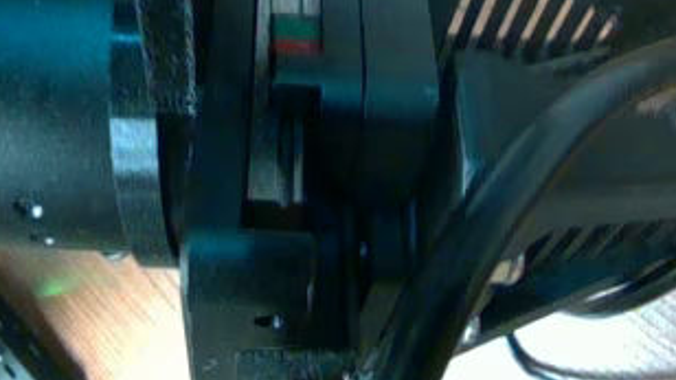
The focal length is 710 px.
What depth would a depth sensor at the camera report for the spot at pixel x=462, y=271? Around 7.4 centimetres.
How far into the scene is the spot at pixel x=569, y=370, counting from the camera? Around 33.3 centimetres.
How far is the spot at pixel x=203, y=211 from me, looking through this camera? Around 8.4 centimetres.
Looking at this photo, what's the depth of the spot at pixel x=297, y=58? Around 8.8 centimetres.
